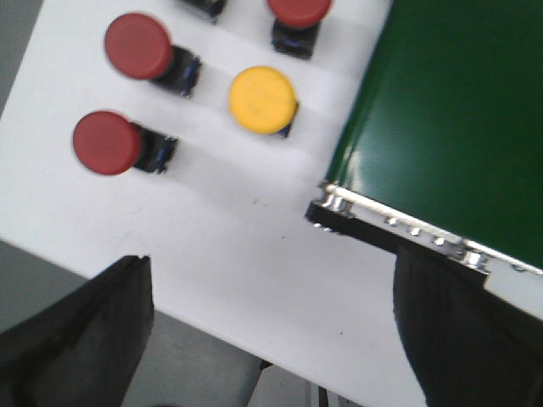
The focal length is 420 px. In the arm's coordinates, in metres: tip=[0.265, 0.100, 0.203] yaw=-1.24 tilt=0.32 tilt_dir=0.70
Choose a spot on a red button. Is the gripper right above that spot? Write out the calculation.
Red button: at (138, 44)
Going straight down, the gripper lands at: (295, 217)
Error right in the image ≈ -0.088 m
Error up in the image ≈ 0.101 m
Image right, in the arm's axes = (cos(yaw), sin(yaw)) = (cos(-1.24), sin(-1.24)) = (0.325, -0.946)
Image up, in the arm's axes = (-sin(yaw), cos(yaw)) = (0.946, 0.325)
Move = error right · image right + error up · image up = -0.088 · (0.325, -0.946) + 0.101 · (0.946, 0.325) = (0.067, 0.116) m
Target = tip + move = (0.265, 0.100) + (0.067, 0.116) = (0.332, 0.216) m
Distance to move = √(0.067² + 0.116²) = 0.134 m
Lined up (within 0.02 m)? 0.134 ≥ 0.02, so no
